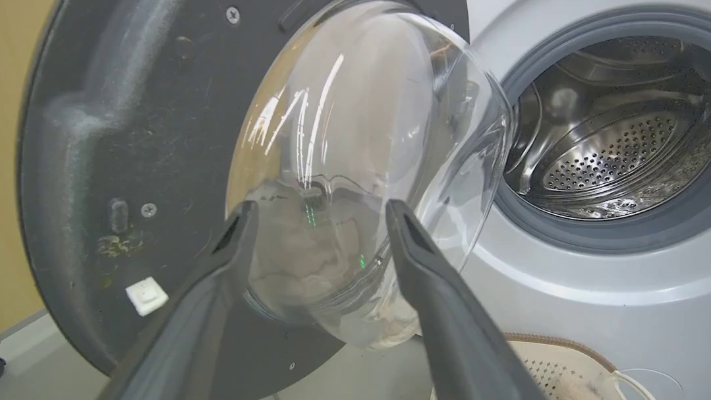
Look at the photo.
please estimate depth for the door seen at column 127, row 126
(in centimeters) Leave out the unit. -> 12.8
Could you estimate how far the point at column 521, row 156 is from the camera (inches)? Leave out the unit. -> 32.9
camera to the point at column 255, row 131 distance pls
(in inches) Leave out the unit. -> 6.8
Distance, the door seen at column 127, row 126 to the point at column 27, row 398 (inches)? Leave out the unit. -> 29.1
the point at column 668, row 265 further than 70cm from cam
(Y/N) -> N.
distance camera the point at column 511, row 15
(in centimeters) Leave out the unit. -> 42.1
